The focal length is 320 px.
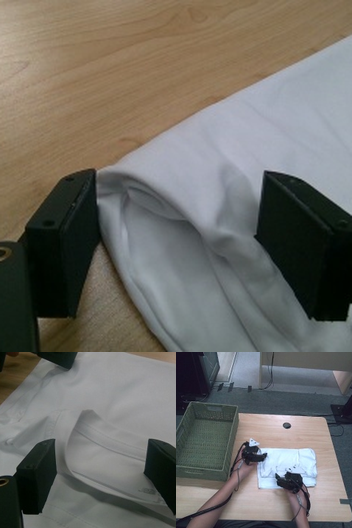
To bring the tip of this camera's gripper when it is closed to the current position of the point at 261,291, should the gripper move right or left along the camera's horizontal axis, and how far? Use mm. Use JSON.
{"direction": "right", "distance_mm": 22}

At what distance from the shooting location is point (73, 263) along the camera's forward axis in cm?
7.0

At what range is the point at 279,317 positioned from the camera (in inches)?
3.33

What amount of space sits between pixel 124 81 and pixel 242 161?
73 mm

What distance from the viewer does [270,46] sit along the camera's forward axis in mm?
190

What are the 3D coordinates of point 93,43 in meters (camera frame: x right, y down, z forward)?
(-0.042, -0.067, 0.158)

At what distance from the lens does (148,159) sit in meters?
0.097

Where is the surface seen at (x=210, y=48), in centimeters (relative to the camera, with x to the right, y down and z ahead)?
(1.9, -7.0, 17.6)

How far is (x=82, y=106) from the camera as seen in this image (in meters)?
0.134

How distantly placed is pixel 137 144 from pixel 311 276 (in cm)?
8.1

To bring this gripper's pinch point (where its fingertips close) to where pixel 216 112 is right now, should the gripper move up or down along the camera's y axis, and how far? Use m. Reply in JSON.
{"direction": "up", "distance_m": 0.032}

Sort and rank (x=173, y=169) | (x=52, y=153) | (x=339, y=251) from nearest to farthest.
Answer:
(x=339, y=251) < (x=173, y=169) < (x=52, y=153)

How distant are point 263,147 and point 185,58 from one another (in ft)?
0.243

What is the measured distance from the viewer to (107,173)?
9.4 cm

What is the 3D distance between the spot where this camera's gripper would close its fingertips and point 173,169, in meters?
0.019

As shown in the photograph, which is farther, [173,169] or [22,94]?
[22,94]

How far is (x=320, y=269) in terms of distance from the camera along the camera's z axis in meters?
0.071

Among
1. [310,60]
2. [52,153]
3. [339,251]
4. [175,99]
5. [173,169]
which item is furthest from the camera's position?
[310,60]

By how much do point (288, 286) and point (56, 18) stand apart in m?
0.164

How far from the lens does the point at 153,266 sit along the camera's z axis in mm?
86

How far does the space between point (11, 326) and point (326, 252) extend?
0.202 feet

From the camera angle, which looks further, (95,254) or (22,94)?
(22,94)

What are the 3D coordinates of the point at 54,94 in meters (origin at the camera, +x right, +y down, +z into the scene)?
(-0.053, -0.035, 0.134)

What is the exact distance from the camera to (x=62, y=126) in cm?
12.6

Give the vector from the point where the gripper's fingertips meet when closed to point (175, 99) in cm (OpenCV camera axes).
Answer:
(-0.1, -4.3, 3.5)

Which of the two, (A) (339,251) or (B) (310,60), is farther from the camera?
(B) (310,60)
